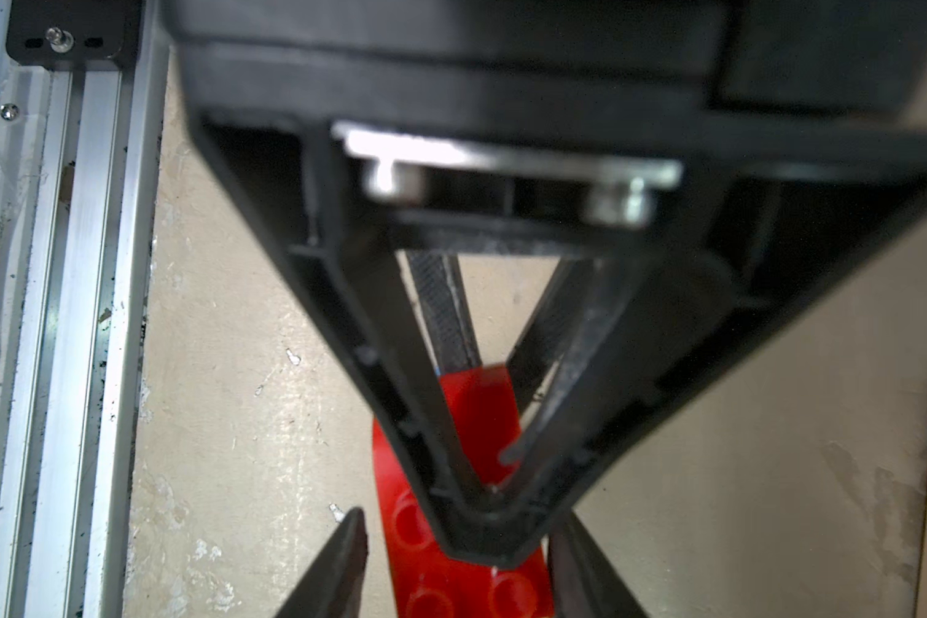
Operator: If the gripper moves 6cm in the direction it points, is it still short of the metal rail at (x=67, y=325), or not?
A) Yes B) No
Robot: A) Yes
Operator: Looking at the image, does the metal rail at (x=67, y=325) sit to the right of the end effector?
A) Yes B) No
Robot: B) No
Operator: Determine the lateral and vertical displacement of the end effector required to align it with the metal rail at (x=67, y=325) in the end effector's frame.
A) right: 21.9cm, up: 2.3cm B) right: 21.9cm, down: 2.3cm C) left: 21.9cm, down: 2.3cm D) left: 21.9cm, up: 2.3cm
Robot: C) left: 21.9cm, down: 2.3cm
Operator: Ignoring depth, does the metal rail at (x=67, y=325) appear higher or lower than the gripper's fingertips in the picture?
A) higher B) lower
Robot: A) higher
